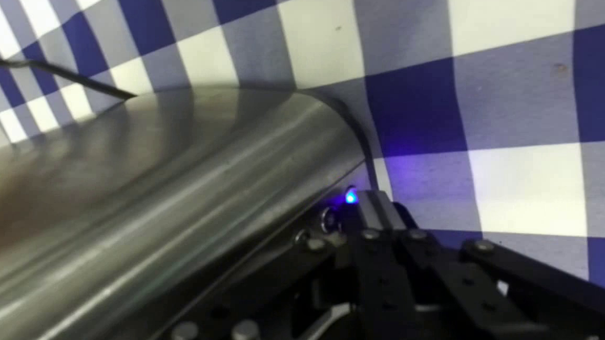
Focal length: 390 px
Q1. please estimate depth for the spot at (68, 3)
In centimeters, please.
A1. Approximately 29.0 cm

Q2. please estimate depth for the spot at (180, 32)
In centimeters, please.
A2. Approximately 24.3 cm

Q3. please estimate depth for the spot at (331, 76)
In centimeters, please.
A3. Approximately 20.1 cm

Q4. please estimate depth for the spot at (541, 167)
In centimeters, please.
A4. Approximately 16.7 cm

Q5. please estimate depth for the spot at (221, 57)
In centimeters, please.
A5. Approximately 23.5 cm

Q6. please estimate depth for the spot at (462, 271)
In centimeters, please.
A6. Approximately 10.4 cm

